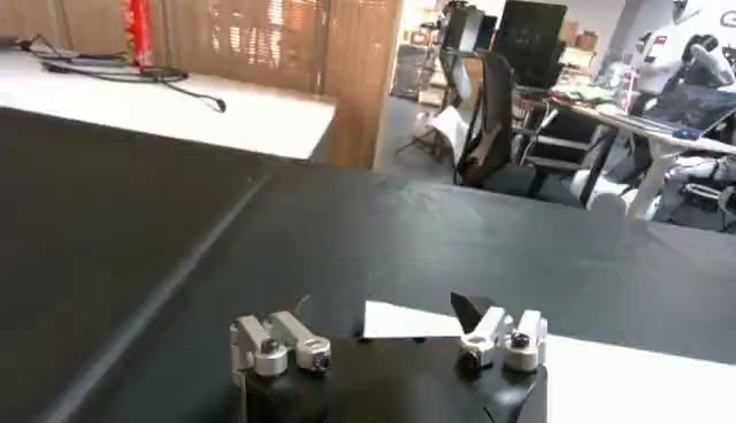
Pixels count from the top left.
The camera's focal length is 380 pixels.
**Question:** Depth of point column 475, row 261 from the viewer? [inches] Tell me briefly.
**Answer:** Estimated at 16.0in.

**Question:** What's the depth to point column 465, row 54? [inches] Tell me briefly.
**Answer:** 127.2in, roughly.

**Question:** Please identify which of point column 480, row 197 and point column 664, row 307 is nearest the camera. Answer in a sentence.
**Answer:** It's point column 664, row 307.

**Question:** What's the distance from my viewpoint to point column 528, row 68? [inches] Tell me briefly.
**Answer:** Roughly 87.9in.

